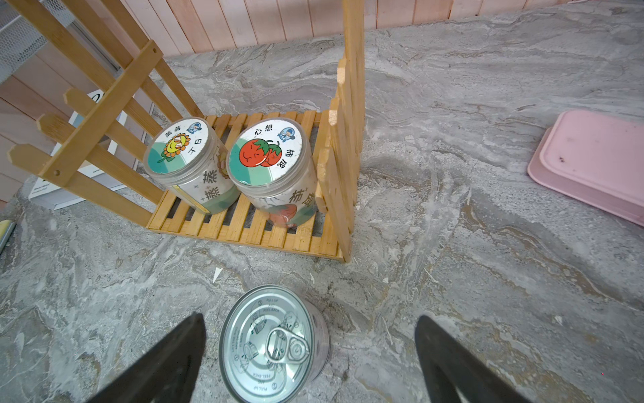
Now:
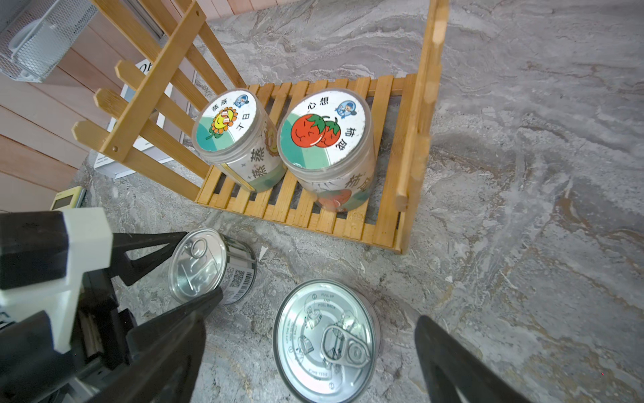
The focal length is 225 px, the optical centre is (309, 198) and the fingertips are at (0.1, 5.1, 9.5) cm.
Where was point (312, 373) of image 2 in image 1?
[256, 377]
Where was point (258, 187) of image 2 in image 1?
[213, 208]
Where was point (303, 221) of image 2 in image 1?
[256, 238]
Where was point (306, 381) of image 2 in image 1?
[250, 385]
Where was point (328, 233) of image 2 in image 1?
[279, 249]
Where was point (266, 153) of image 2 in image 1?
[219, 175]
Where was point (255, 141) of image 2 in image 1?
[207, 164]
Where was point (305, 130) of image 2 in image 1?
[252, 152]
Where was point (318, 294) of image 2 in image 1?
[264, 300]
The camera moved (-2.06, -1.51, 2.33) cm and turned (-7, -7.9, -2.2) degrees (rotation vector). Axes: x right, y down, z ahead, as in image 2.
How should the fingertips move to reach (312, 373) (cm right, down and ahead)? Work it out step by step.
In image 1: (256, 377)
Lens distortion: small
Without the rotation = (256, 377) rotated by (7, 7.9, 2.2) degrees = (285, 331)
Parallax in y = 331 − 373 = -42 px
Pixels from centre = 331 − 198 = 133 px
Depth = (focal length × move down − pixels from centre × move ahead) ÷ parallax = (225 × (-1.51) − 133 × 2.33) ÷ (-42) = (-339.75 − 309.89) ÷ (-42) = -649.64 ÷ (-42) = 15.5 cm
Right of the camera ≈ 0.2 cm
Down from the camera ≈ 11.2 cm
From the fingertips = (right, down, depth) − fingertips = (0.2, 11.2, 15.5) − (0.1, 5.1, 9.5) = (0.1, 6.1, 6.0) cm
Would the fingertips close on that exact spot? no
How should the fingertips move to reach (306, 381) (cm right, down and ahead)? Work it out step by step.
In image 1: (250, 385)
Lens distortion: small
Without the rotation = (250, 385) rotated by (7, 7.9, 2.2) degrees = (280, 337)
Parallax in y = 337 − 381 = -44 px
Pixels from centre = 337 − 198 = 139 px
Depth = (focal length × move down − pixels from centre × move ahead) ÷ parallax = (225 × (-1.51) − 139 × 2.33) ÷ (-44) = (-339.75 − 323.87) ÷ (-44) = -663.62 ÷ (-44) = 15.1 cm
Right of the camera ≈ -0.1 cm
Down from the camera ≈ 11.4 cm
From the fingertips = (right, down, depth) − fingertips = (-0.1, 11.4, 15.1) − (0.1, 5.1, 9.5) = (-0.2, 6.3, 5.6) cm
Would the fingertips close on that exact spot? no
